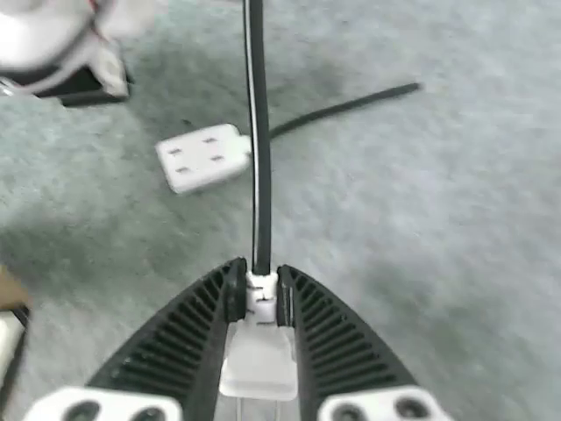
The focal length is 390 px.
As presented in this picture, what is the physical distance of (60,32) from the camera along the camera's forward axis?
0.528 feet

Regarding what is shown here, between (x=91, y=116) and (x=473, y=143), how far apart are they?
26.2cm

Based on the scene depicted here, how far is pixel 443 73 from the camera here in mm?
289

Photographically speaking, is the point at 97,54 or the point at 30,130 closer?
the point at 97,54

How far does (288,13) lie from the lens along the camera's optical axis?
0.937ft

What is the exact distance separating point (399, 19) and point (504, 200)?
15.1 cm

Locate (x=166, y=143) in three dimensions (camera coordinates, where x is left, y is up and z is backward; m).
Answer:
(0.076, 0.042, -0.245)

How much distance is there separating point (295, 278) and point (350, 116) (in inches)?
7.17

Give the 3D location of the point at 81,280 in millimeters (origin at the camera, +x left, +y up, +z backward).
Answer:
(126, -42, -242)

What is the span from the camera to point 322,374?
8.5 cm

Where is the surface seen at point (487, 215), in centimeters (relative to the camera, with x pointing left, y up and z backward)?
(-13.7, -0.3, -27.3)

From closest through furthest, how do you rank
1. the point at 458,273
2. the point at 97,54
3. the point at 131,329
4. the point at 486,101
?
the point at 97,54, the point at 131,329, the point at 458,273, the point at 486,101

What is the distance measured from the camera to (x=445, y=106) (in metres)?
0.28

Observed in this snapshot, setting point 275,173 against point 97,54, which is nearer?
point 97,54

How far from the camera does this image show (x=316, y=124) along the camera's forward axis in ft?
0.90

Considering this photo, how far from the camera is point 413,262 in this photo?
0.860ft

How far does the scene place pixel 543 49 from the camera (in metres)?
0.30

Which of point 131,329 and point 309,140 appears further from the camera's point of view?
point 309,140

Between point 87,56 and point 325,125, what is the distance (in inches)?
5.95

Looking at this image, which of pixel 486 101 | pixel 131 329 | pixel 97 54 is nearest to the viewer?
pixel 97 54

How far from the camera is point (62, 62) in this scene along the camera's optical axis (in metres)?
0.17

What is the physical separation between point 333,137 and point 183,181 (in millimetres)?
106

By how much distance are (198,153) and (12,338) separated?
15.1cm
